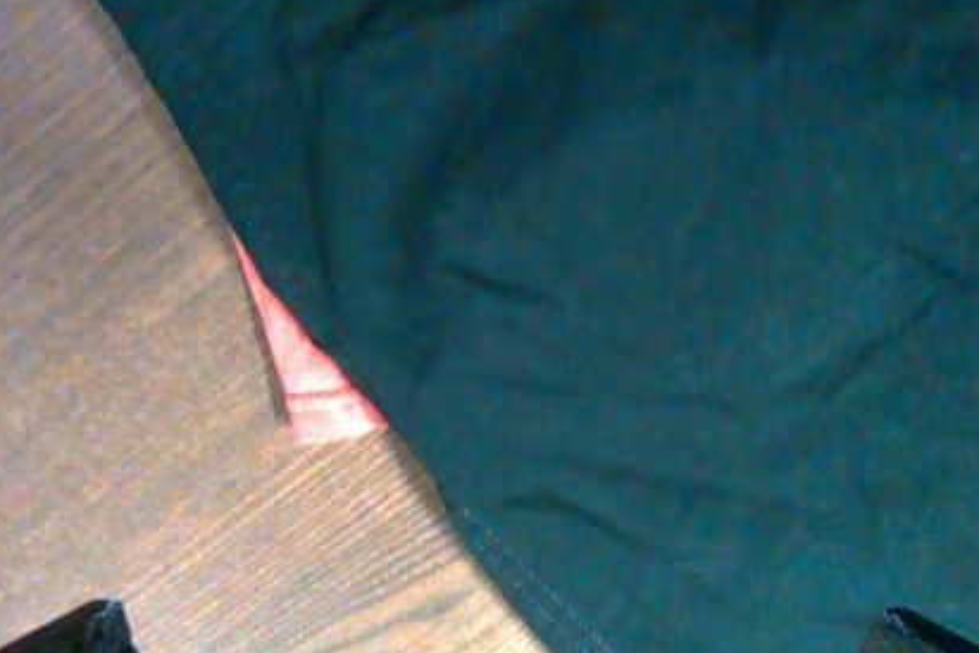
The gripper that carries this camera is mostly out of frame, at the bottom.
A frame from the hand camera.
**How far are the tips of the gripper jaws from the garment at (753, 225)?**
The gap is 18 cm.

